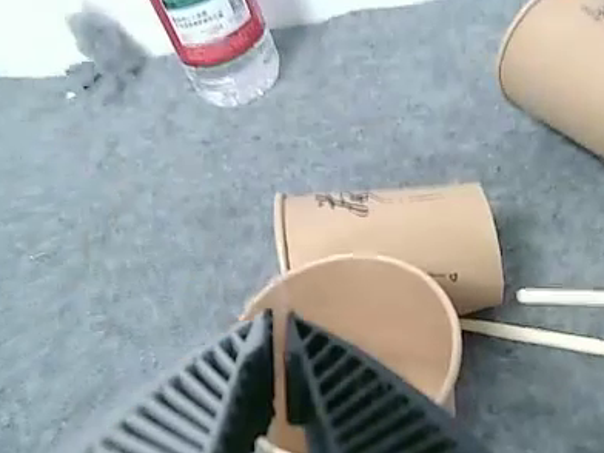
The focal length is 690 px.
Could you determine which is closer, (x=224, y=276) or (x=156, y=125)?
(x=224, y=276)

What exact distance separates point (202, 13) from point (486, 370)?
0.897 ft

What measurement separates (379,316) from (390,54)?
25.7 cm

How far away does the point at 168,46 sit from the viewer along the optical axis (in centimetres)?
55.7

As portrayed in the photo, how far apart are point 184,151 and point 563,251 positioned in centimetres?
25.4

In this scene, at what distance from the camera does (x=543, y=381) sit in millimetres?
279

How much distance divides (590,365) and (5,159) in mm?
433

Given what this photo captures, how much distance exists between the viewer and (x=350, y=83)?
0.455 meters

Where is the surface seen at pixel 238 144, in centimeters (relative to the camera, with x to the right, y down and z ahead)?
(-4.1, -5.3, 45.0)

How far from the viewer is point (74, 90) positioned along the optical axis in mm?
568

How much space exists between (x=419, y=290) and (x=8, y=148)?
41.1 centimetres

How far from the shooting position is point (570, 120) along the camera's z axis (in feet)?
1.051

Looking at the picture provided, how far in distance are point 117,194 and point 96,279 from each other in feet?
0.230

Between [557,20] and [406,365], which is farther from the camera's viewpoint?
[557,20]

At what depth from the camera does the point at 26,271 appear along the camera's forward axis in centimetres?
43.0

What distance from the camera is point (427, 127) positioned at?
0.402 metres

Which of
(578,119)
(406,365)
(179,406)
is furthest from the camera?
(578,119)

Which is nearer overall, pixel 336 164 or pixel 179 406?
pixel 179 406

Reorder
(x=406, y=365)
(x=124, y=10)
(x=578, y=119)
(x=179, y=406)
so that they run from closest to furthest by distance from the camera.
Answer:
(x=179, y=406)
(x=406, y=365)
(x=578, y=119)
(x=124, y=10)

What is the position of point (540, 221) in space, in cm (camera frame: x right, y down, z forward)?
(11.5, -0.3, 33.2)

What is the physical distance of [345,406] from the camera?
104mm

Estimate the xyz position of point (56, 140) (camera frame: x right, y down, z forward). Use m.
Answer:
(-0.182, -0.064, 0.523)

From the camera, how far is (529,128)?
0.375 m
